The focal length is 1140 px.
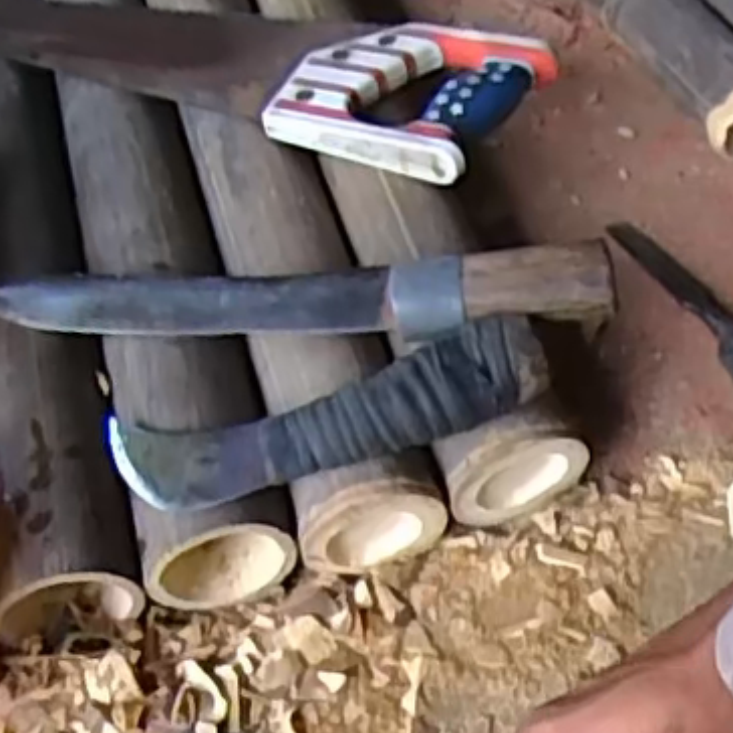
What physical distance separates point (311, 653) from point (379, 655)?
3.3 centimetres

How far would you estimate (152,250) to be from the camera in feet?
2.07

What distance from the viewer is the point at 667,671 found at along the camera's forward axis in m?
0.32

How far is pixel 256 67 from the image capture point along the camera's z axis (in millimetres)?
702

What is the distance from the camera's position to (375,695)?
0.54 meters

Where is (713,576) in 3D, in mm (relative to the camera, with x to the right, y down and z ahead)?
(175, 106, 570)

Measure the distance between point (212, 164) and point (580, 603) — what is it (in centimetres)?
33.1

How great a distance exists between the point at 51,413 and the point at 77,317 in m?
0.06

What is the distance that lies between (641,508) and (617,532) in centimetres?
1.9

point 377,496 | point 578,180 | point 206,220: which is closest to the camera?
point 377,496

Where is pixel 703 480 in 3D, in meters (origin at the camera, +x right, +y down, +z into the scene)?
(0.178, 0.060, 0.595)

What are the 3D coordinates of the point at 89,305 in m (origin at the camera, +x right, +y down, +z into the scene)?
(-0.143, -0.032, 0.592)

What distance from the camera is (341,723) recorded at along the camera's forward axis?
53.7cm

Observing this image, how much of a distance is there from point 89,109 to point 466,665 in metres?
0.41

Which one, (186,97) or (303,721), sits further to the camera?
(186,97)

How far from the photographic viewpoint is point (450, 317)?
1.797 feet

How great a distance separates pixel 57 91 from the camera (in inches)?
28.78

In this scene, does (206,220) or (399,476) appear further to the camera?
(206,220)

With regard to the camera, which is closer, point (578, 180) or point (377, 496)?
point (377, 496)

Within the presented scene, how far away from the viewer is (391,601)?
0.57 meters

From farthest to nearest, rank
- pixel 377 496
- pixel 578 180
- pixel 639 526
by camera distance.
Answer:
pixel 578 180 > pixel 639 526 > pixel 377 496

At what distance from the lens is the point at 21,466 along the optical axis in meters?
0.54

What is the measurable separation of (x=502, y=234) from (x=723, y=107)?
0.532ft
